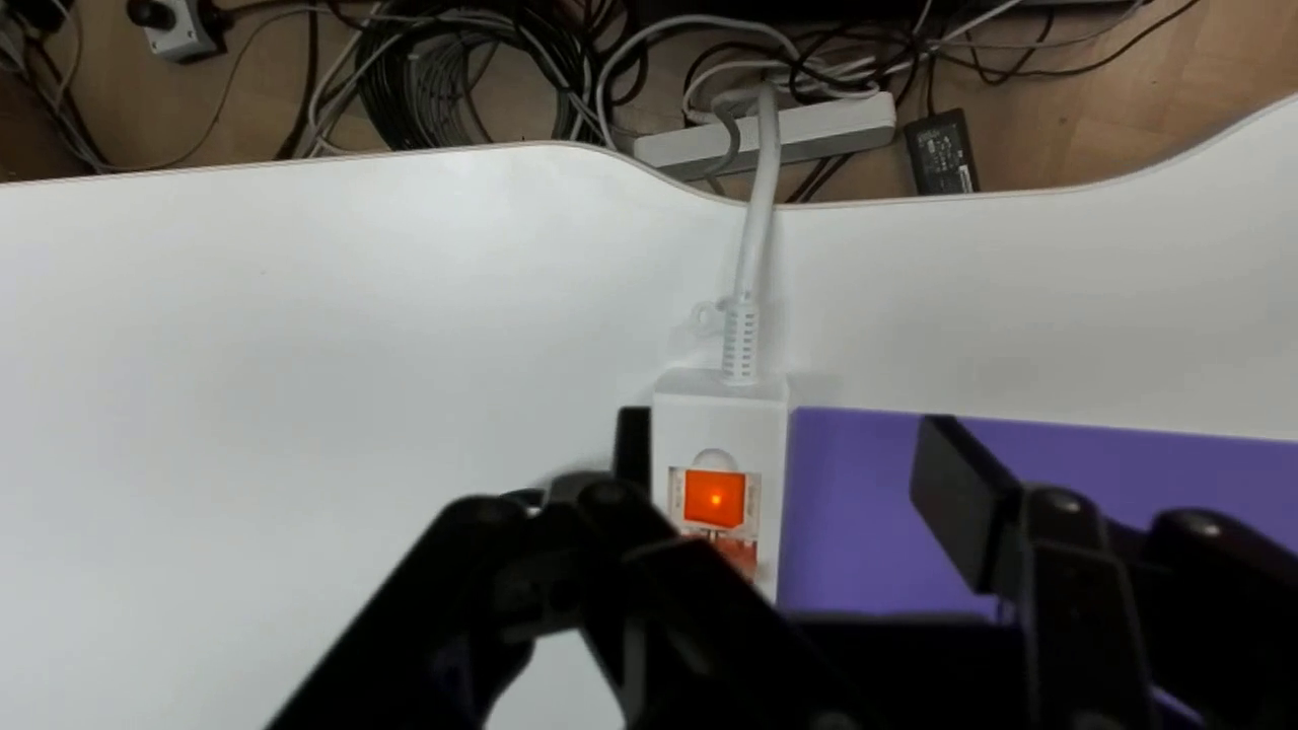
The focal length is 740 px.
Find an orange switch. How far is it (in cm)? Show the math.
Location: (714, 488)
Edges: (685, 497), (744, 501)
Size in pixels = √((744 - 685)² + (501 - 497)²) = 59 px
Real size ≈ 2.1 cm
Distance = focal length × real size / size in pixels = 740 × 2.1 / 59 = 26.3 cm
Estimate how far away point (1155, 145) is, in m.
0.924
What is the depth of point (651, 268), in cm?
29.1
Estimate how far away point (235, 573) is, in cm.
35.5
